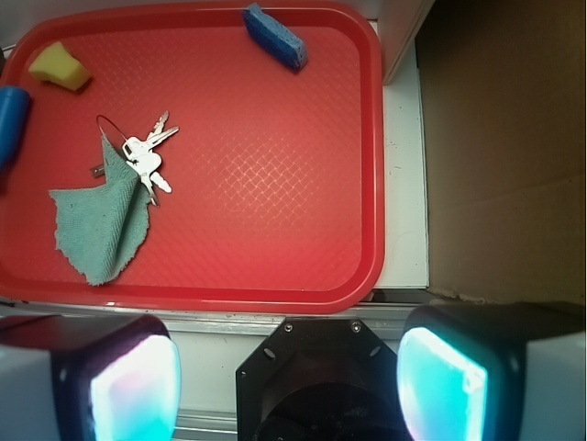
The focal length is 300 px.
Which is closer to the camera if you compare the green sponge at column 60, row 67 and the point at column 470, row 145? point at column 470, row 145
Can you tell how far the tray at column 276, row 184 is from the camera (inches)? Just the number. 11.5
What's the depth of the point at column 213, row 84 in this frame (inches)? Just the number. 12.0
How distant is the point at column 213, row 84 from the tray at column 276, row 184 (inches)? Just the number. 4.8
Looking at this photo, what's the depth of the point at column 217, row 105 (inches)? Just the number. 11.9
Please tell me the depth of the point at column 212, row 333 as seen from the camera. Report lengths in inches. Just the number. 11.4
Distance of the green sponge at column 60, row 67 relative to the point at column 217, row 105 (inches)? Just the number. 6.6
